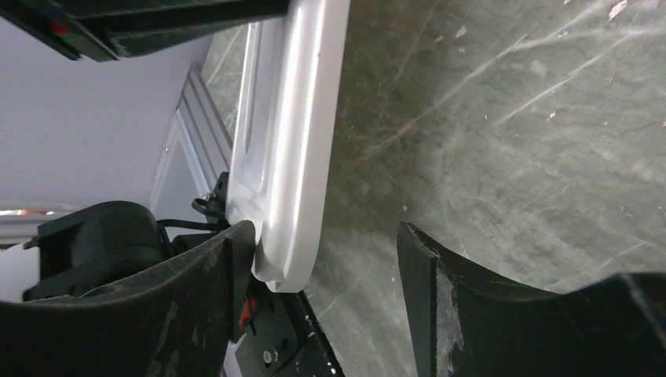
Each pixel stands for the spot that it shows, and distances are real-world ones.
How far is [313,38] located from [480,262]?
0.13 meters

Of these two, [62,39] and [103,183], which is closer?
[62,39]

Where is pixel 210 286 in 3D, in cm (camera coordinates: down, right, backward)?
(3.0, -4.0, -10.4)

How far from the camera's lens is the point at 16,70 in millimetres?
379

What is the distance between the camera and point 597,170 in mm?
137

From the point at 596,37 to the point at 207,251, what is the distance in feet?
0.56

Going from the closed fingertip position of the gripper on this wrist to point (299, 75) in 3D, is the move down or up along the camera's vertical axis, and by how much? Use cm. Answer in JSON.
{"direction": "up", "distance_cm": 6.0}

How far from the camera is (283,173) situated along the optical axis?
13.2 cm

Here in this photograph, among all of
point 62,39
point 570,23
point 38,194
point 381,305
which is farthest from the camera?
point 38,194

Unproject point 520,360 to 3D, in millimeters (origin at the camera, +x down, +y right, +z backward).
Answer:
(31, 32, -59)

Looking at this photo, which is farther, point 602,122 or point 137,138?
point 137,138

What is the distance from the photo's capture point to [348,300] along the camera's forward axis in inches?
9.34

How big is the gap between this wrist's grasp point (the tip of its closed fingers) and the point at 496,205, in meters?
0.09

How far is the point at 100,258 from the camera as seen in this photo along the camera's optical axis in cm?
21.5

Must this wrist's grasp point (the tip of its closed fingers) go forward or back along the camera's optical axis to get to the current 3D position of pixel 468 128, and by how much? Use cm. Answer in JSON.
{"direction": "forward", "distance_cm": 2.8}

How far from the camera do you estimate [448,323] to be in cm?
8.6

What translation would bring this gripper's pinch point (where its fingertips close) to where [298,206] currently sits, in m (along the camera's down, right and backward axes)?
(-0.011, -0.010, 0.019)

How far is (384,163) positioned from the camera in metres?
0.22

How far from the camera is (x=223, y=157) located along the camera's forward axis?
15.36 inches

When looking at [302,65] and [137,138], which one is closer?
[302,65]

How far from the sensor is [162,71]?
45.9 centimetres

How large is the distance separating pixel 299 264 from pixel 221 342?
0.04 m

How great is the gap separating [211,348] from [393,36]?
0.20m

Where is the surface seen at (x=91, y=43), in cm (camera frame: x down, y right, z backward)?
(-5.3, -9.2, -12.5)

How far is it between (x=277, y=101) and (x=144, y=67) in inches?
15.78

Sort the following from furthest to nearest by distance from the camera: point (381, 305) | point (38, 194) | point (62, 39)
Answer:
point (38, 194), point (381, 305), point (62, 39)

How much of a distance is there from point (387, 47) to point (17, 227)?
614 millimetres
